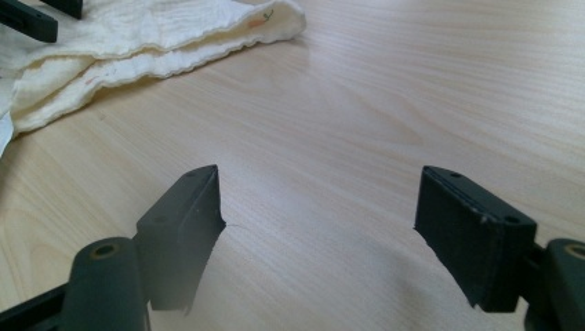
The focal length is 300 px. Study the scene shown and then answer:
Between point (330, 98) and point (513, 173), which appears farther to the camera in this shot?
point (330, 98)

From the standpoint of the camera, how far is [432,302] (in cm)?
11.7

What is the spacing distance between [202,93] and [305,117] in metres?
0.084

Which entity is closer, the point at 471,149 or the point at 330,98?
the point at 471,149

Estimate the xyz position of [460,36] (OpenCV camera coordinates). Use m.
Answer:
(0.118, -0.090, 0.209)

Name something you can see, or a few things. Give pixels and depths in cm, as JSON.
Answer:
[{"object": "cloth", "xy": [159, 35], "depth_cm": 26.7}]

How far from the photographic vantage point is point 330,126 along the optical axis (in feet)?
0.590

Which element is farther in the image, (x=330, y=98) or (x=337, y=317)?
(x=330, y=98)

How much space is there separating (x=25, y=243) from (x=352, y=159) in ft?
0.613

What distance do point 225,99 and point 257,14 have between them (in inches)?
3.06

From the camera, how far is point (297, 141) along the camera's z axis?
177 millimetres

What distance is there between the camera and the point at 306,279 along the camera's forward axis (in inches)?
5.10

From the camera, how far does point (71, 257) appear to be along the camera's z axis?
15.5 cm

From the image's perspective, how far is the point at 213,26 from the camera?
0.247 meters

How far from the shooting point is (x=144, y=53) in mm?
262

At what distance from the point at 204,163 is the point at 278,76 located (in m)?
0.084

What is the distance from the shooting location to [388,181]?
0.152 metres

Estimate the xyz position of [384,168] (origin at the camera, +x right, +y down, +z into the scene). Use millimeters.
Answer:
(48, 2, 156)
